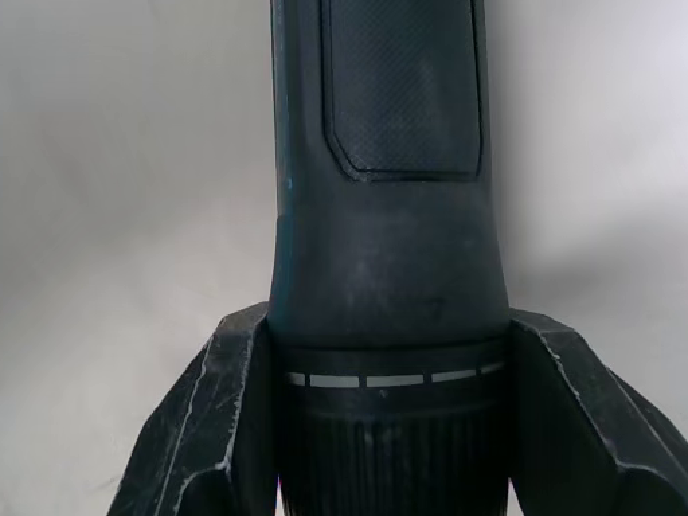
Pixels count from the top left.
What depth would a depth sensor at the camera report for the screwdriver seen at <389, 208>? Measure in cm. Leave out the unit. 7.6
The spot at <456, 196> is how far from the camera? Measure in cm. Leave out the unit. 7.8
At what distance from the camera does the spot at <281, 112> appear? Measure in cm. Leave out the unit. 8.0
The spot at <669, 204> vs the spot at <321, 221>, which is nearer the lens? spot at <321, 221>
